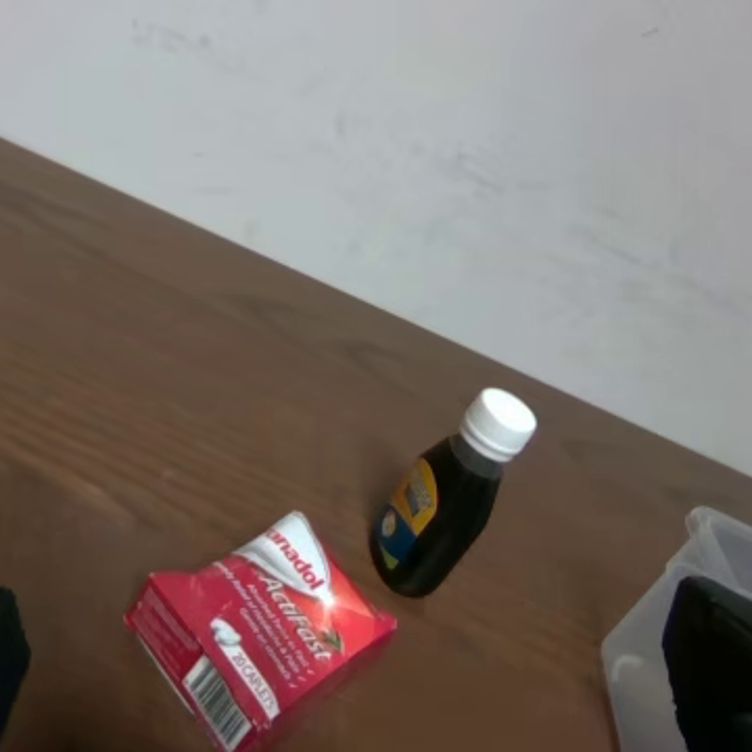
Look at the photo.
the bottle how wide
In inches, please. Digits only.
1.7
